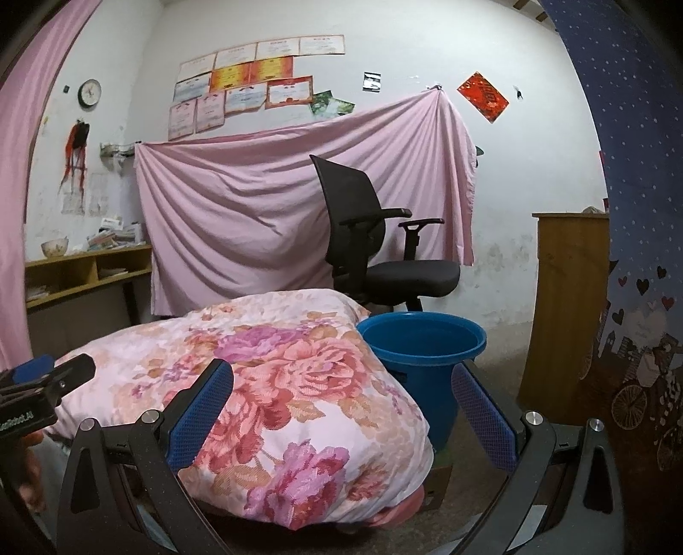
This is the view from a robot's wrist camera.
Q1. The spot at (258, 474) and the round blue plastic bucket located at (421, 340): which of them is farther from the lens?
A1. Seen from the camera, of the spot at (258, 474) and the round blue plastic bucket located at (421, 340) the further one is the round blue plastic bucket located at (421, 340).

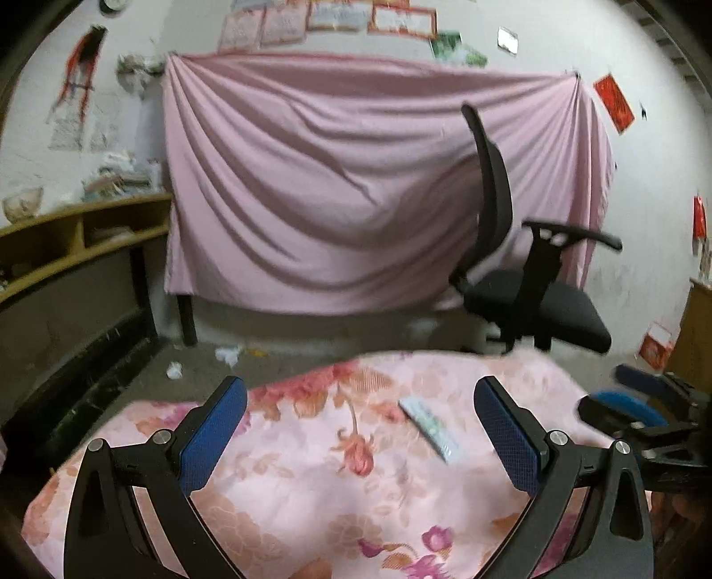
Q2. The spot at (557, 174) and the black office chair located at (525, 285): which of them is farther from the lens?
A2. Seen from the camera, of the spot at (557, 174) and the black office chair located at (525, 285) the further one is the spot at (557, 174).

